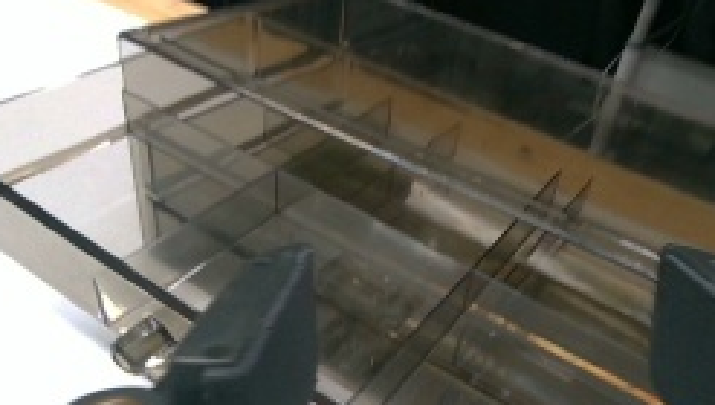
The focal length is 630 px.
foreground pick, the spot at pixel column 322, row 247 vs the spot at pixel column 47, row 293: the spot at pixel column 322, row 247
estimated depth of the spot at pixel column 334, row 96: 33.8cm
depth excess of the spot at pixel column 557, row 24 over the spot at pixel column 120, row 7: 119.4cm
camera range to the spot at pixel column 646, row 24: 146.6cm
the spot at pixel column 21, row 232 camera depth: 17.3cm
